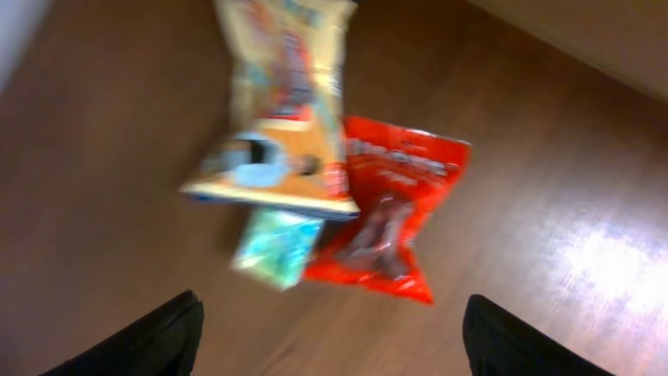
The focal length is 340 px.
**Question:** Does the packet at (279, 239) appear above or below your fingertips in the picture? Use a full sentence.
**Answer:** In the picture, the packet at (279, 239) is above the fingertips.

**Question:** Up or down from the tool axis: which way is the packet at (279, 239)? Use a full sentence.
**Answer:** In the end effector's frame, pointing straight at the packet at (279, 239) requires the gripper to move down.

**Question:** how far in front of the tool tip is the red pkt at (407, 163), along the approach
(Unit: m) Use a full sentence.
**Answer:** The forward offset of the red pkt at (407, 163) from the gripper's fingertips along the gripper's pointing direction is 0.224 metres.

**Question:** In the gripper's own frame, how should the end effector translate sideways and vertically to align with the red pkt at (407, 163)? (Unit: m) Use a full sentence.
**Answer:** The sideways and vertical offset from the gripper's axis to the red pkt at (407, 163) is 0.069 metres to the right and 0.040 metres down.

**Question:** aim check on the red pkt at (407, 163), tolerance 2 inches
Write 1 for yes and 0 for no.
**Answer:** 0

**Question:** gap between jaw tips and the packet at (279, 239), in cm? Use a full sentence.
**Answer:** Measured from the fingertips, the packet at (279, 239) is 20.1 centimetres away.

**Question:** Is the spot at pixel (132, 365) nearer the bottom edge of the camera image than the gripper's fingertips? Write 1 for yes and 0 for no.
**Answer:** 1.

